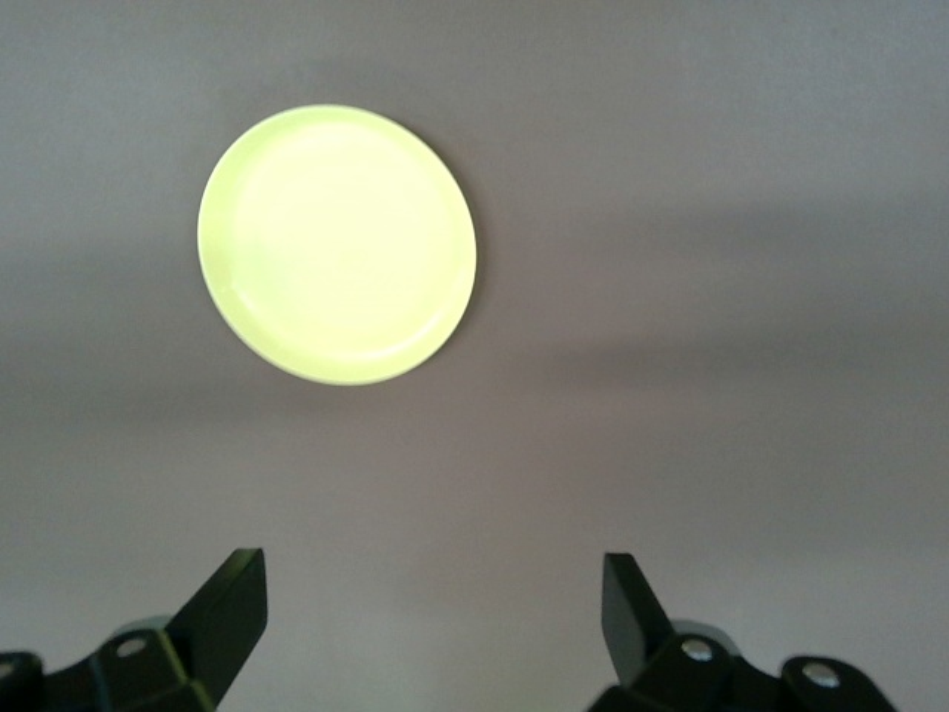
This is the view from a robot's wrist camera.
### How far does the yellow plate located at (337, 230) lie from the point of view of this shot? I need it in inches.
15.3 inches

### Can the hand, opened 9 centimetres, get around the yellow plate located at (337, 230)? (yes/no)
No

